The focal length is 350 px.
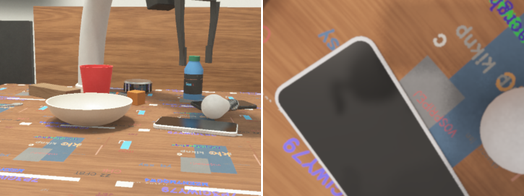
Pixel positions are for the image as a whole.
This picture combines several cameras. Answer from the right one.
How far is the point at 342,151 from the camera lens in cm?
22.4

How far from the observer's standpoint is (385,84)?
0.215m

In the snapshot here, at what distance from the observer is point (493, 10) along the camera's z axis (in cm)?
21.7

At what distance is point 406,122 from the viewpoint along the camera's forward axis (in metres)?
0.221

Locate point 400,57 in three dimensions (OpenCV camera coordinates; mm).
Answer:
(4, -25, 220)

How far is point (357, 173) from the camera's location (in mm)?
228

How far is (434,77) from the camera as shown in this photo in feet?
0.736

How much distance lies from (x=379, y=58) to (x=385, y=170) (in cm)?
7.4

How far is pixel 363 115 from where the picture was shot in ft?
0.718

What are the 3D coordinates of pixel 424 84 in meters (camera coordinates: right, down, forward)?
(0.020, -0.009, 0.225)

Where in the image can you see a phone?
[376,147]

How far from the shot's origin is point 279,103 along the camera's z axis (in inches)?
8.42
